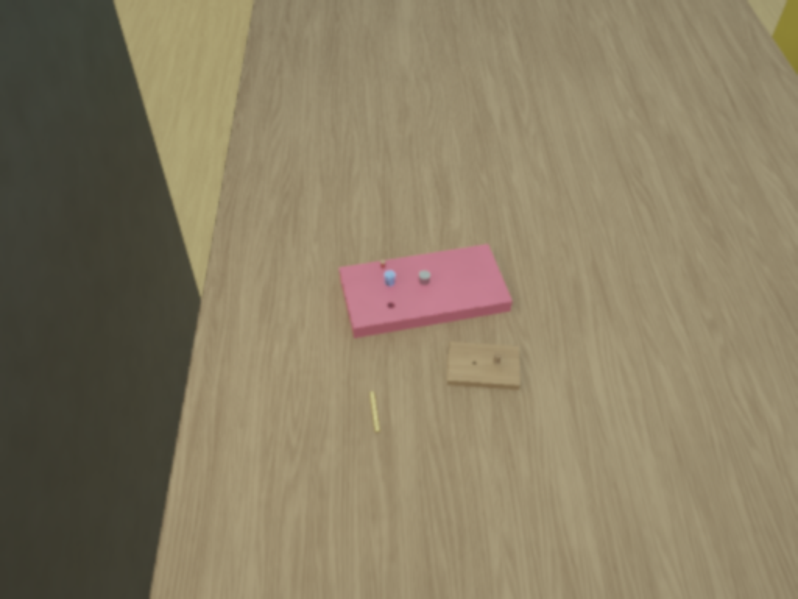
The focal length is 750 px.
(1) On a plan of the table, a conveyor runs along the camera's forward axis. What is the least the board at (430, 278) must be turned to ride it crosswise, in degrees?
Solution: 13
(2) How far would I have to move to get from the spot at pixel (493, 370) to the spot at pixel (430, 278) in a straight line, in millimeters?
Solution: 118
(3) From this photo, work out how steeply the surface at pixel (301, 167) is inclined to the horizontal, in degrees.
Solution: 0
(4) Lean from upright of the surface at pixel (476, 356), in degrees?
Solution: 89
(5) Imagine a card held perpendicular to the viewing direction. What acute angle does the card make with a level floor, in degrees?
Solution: 40
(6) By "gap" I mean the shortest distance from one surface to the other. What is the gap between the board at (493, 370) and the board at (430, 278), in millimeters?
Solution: 28
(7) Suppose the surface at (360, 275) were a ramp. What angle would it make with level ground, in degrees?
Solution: 0
